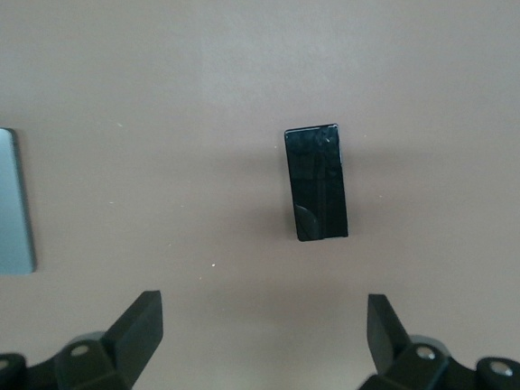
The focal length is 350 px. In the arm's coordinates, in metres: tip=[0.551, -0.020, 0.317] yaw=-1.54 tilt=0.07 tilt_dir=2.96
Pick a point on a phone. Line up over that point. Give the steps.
Phone: pixel (317, 184)
Where the gripper would land: (284, 176)
Gap right in the image ≈ 0.045 m
Gap up in the image ≈ -0.010 m
Image right, in the arm's axes = (cos(yaw), sin(yaw)) = (cos(-1.54), sin(-1.54)) = (0.031, -1.000)
Image up, in the arm's axes = (-sin(yaw), cos(yaw)) = (1.000, 0.031)
Move = gap right × image right + gap up × image up = 0.045 × (0.031, -1.000) + (-0.010) × (1.000, 0.031) = (-0.009, -0.045) m
Target = tip + move = (0.551, -0.020) + (-0.009, -0.045) = (0.542, -0.065) m
Distance to move = √((-0.009)² + (-0.045)²) = 0.046 m
Lined up already (within 0.02 m)? 0.046 ≥ 0.02, so no
